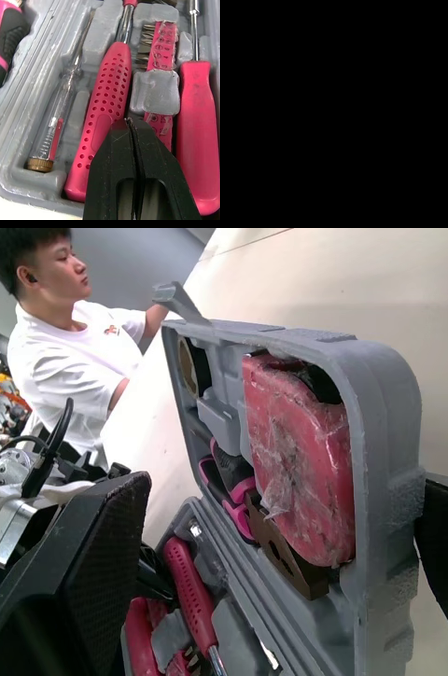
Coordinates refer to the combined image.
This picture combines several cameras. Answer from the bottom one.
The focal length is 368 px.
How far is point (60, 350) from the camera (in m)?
0.930
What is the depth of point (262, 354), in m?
0.113
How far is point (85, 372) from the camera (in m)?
0.933
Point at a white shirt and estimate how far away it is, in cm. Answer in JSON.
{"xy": [73, 350], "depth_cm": 95.6}
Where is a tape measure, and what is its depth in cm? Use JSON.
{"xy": [303, 462], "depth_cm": 9.1}
